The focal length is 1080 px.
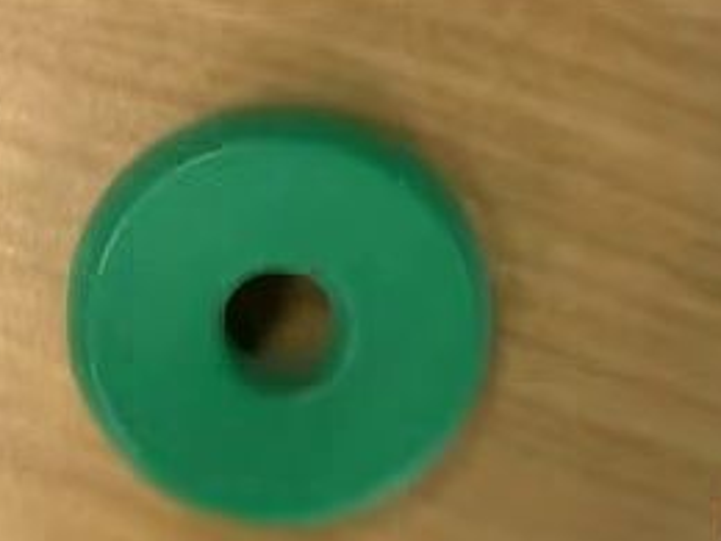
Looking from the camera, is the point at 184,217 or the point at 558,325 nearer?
the point at 184,217

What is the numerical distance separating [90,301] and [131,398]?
1.4cm

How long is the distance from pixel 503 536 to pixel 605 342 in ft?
0.11

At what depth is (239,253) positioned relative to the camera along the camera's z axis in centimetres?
13.9

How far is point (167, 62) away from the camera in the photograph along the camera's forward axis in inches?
6.06

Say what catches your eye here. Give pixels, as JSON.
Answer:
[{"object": "dark green ring", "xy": [281, 442]}]

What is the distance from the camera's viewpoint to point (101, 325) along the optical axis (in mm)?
138

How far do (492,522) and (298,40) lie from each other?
0.08 metres

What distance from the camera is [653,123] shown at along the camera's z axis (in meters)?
0.16

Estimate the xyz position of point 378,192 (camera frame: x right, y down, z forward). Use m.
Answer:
(0.002, -0.010, 0.141)

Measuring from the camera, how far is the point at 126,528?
6.51 inches

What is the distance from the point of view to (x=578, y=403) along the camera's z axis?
0.17 m

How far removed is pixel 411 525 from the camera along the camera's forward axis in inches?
6.69

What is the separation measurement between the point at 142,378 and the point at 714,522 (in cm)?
9.0

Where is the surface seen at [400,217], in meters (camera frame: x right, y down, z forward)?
(0.005, -0.007, 0.141)

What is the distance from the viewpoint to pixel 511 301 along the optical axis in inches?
6.52

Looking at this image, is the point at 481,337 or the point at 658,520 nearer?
the point at 481,337
